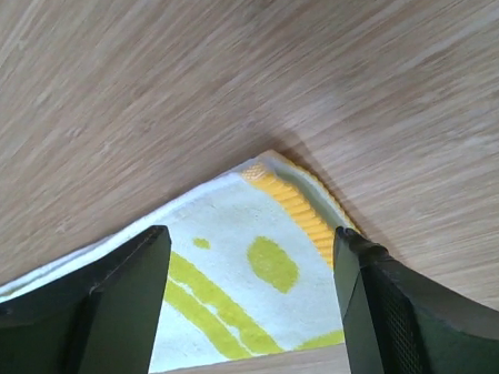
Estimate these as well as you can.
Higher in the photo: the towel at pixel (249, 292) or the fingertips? The fingertips
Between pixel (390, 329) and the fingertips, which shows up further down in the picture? Pixel (390, 329)
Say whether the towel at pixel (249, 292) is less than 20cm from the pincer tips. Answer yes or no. Yes
